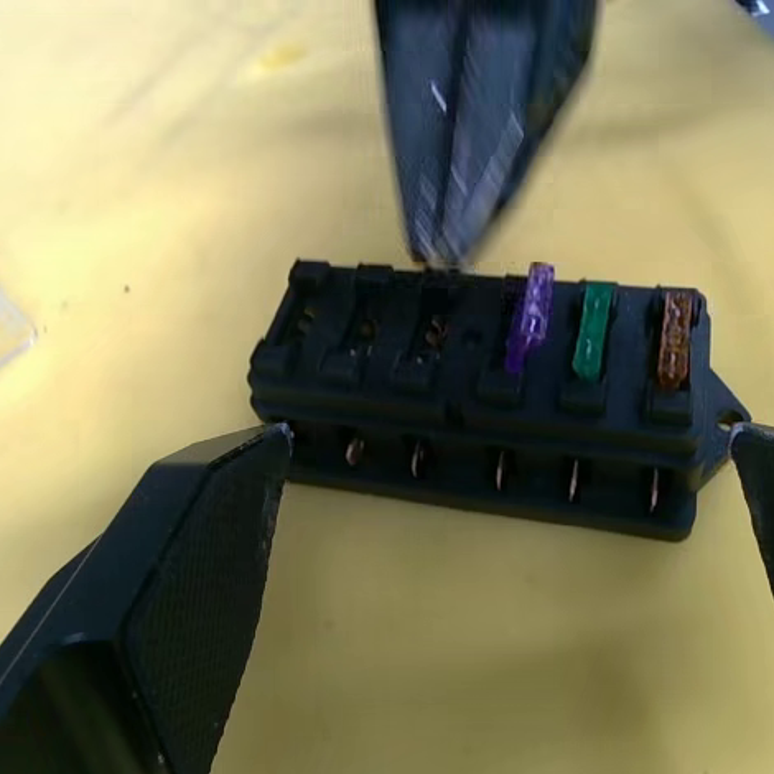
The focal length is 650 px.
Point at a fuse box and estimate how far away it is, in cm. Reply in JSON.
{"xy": [483, 400], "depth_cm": 12.3}
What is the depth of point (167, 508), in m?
0.068
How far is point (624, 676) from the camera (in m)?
0.116
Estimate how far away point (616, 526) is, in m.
0.130
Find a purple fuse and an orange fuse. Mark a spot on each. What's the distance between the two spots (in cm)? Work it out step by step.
Purple fuse: at (529, 315), depth ~ 12.5 cm
Orange fuse: at (676, 338), depth ~ 12.2 cm
Gap across the image ~ 2.8 cm
Depth gap = 12.5 - 12.2 = 0.3 cm
Straight-line distance = sqrt(gap across the image**2 + depth gap**2) = sqrt(2.8**2 + 0.3**2) = 2.8 cm
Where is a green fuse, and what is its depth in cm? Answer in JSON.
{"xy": [596, 325], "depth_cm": 12.5}
